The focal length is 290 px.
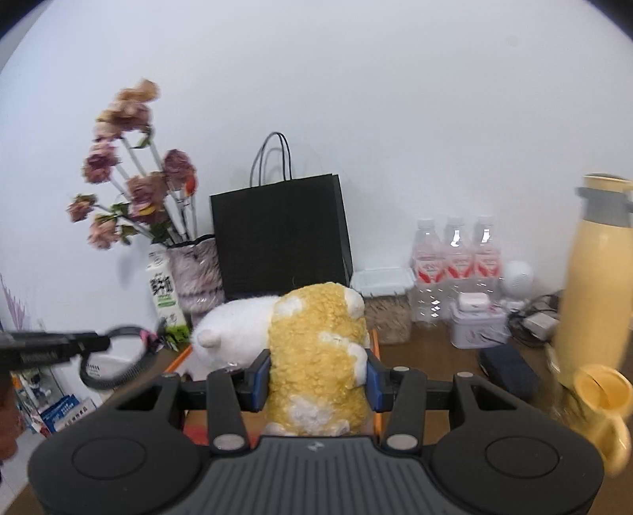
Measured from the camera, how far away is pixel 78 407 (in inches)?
41.21

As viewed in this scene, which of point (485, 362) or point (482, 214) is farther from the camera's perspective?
point (482, 214)

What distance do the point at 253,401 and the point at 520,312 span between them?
595mm

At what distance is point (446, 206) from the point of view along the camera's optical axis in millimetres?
522

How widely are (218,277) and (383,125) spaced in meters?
0.450

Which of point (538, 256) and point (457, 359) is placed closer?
point (457, 359)

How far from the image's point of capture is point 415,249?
21.49 inches

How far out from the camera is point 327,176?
44.8 cm

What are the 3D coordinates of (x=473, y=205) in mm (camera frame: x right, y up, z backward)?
(309, 158, -509)

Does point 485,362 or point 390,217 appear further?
point 390,217

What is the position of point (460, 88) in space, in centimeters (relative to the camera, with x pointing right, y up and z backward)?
(28.0, 38.4, -42.9)

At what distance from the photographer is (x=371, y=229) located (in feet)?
1.881

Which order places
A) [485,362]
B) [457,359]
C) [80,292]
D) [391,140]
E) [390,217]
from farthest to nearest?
[80,292], [390,217], [391,140], [457,359], [485,362]

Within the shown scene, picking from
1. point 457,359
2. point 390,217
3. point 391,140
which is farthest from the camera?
point 390,217

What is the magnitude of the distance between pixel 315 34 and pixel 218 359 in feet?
2.058

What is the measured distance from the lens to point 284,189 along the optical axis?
18.90 inches

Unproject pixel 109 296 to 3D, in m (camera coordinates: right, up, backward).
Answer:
(-0.699, -0.034, -0.817)

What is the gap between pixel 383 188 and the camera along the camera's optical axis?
54.0 cm

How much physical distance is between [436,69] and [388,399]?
604 mm

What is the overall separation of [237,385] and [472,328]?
0.478 metres

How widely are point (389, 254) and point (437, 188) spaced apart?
167 mm

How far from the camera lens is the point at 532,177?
0.454m

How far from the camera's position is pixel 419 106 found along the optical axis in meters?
0.464
